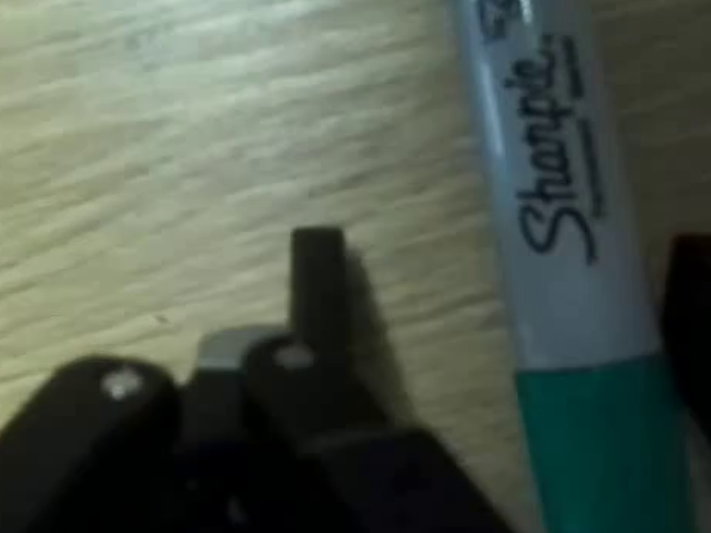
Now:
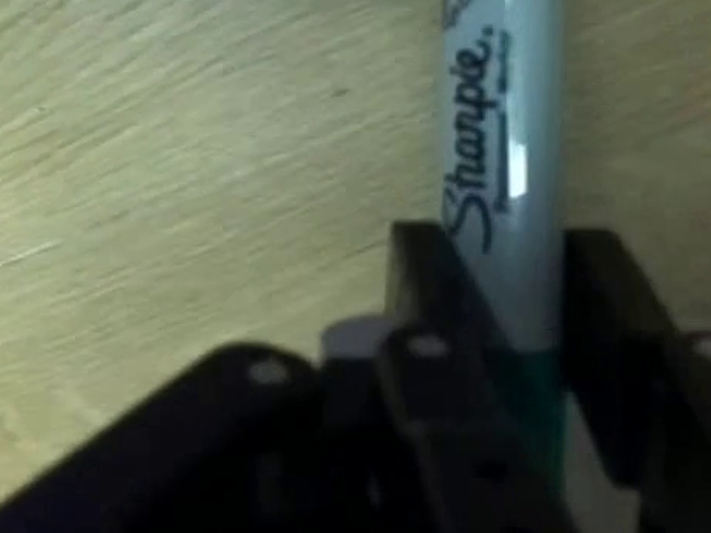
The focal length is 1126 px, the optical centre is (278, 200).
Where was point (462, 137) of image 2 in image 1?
moved
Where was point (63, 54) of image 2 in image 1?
[217, 234]
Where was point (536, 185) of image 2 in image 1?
moved
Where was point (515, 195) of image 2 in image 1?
moved
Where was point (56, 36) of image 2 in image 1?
[212, 202]
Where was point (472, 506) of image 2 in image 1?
on the gripper
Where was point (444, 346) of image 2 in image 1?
on the gripper
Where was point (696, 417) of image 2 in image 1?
on the gripper
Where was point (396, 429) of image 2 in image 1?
on the gripper
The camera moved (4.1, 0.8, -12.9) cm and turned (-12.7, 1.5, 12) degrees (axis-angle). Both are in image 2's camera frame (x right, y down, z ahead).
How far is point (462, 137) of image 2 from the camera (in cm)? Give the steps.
In image 1: it moved, so can't triangulate
Estimated depth ≈ 16.7 cm
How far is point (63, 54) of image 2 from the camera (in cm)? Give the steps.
In image 1: (217, 234)
Lens distortion: small
Corrected for the turn = (217, 234) rotated by (12.7, -1.5, -12) degrees = (168, -1)
Shift in x = 168 - 63 = 105 px
Pixels from centre = 168 - 278 = -110 px
Depth = (focal length * move right - pixels from centre * move ahead) / shift = (1126 * 4.1 - (-110) * (-12.9)) / 105 = (4616.6 - 1419) / 105 = 3197.6 / 105 = 30.5 cm
